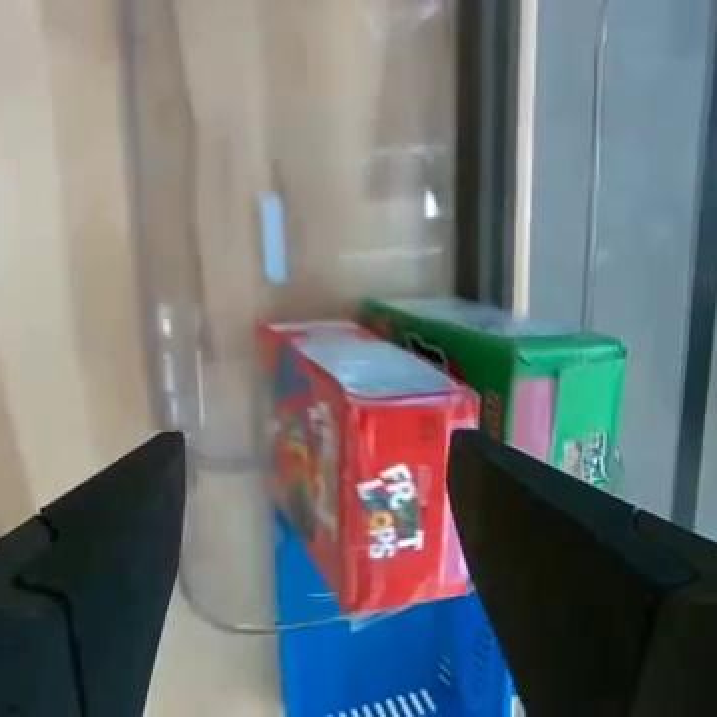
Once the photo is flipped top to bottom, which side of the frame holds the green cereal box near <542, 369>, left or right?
right
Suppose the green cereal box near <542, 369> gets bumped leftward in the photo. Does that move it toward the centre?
yes
